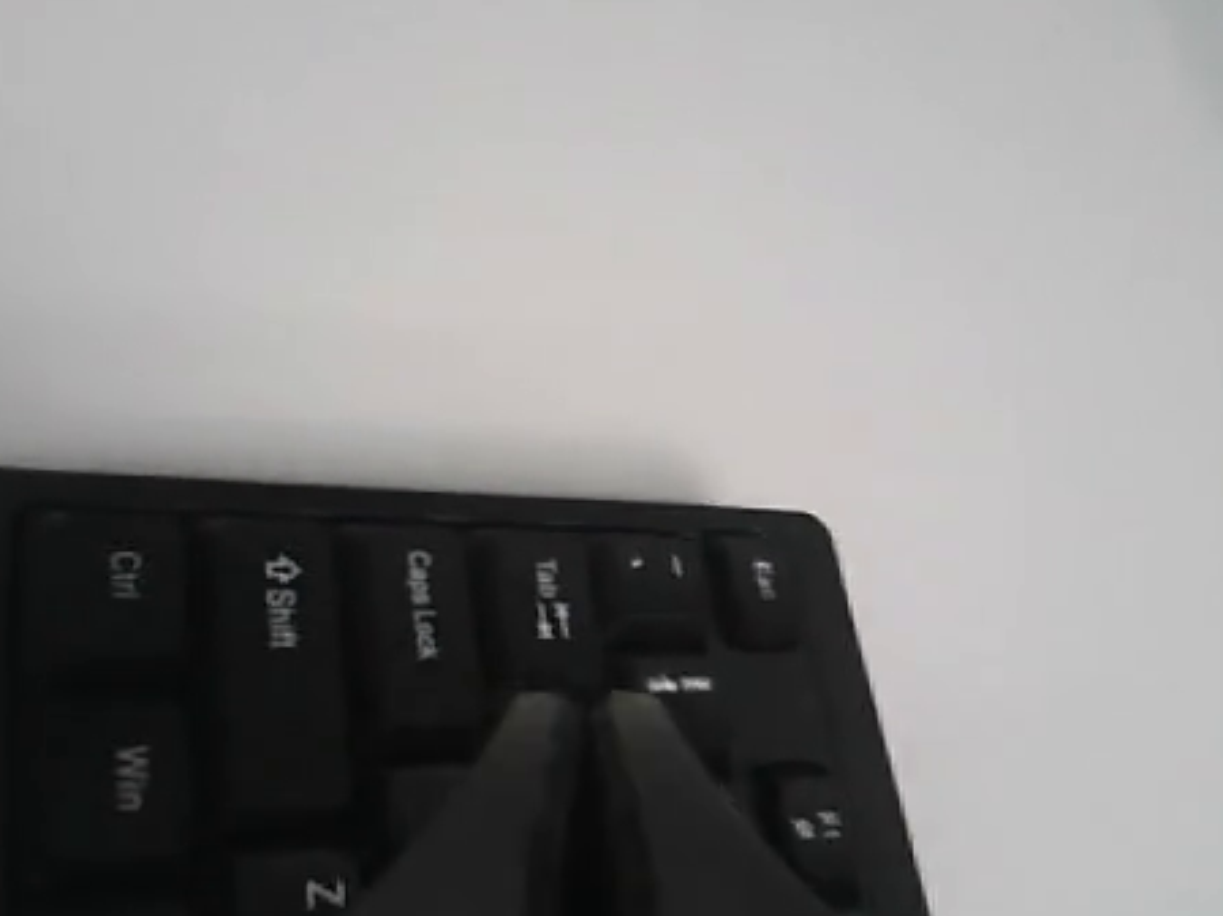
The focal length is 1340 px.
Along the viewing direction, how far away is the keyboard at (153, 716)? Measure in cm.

16

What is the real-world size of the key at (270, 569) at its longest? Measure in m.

0.04

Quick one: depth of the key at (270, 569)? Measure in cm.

17

